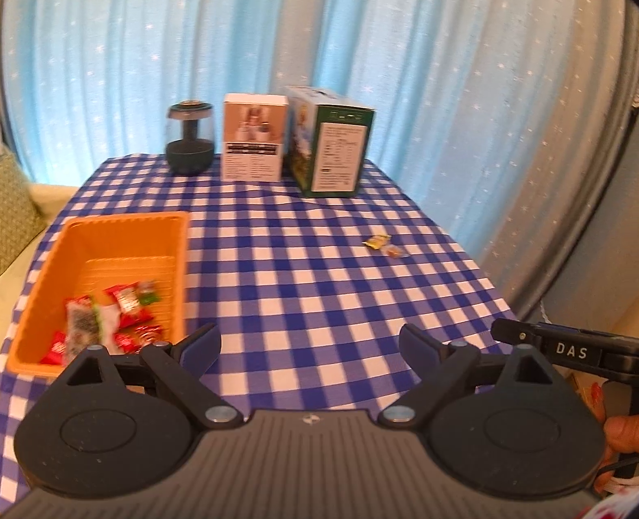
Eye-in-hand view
The spot at (305, 97) has a depth from the camera of 565 mm.
The spot at (400, 49) has a depth from the camera of 680 mm.
The spot at (68, 183) has a depth from the camera of 956 mm.
The spot at (138, 373) has a depth from the camera of 79 mm.
The spot at (89, 70) has a depth from the camera of 654 mm.
